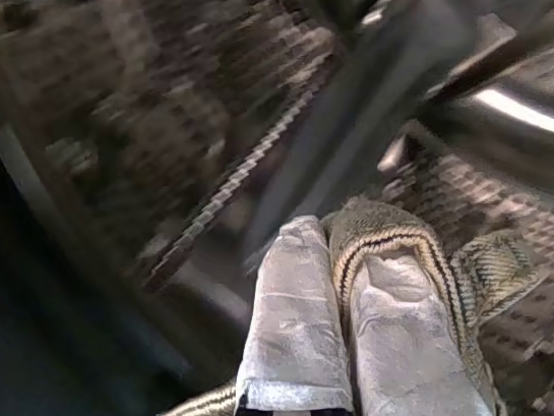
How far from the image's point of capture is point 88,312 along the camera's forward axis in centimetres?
27.7

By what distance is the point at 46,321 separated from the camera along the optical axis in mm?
259

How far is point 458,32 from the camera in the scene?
58.4 cm

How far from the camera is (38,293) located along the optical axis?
0.849ft

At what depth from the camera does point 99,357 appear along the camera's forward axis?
0.905 feet

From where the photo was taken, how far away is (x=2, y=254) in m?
0.248

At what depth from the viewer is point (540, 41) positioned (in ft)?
1.866

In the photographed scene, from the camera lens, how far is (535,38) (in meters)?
0.569
